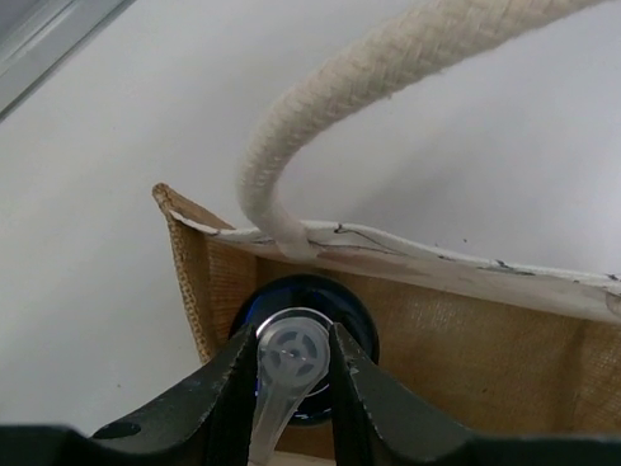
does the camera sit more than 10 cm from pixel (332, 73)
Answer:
no
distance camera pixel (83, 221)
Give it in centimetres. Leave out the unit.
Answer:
33.6
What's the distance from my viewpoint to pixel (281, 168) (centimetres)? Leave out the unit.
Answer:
9.8
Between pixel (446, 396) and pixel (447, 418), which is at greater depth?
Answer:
pixel (446, 396)
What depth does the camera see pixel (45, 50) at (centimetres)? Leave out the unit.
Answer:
38.0
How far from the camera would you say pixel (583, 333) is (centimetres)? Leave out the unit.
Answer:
27.9
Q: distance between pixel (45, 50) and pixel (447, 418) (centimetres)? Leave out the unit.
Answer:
41.0
